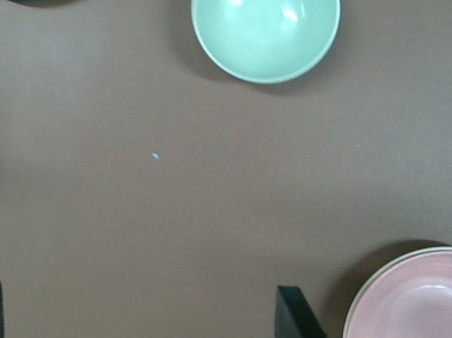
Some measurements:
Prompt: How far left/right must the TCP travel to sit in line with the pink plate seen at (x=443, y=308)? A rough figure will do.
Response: right: 0.29 metres

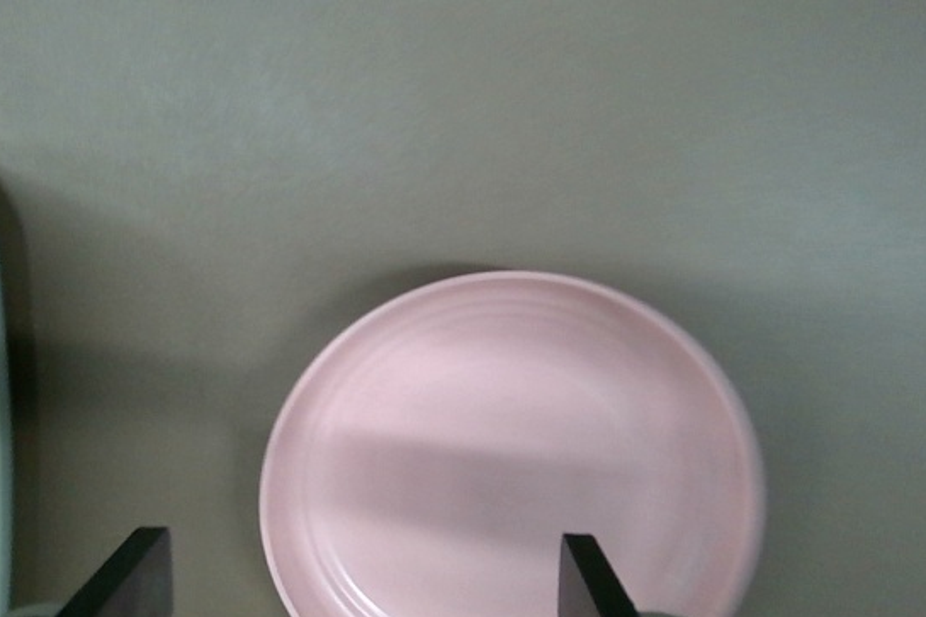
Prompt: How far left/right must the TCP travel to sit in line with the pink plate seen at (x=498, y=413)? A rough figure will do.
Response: right: 0.05 metres

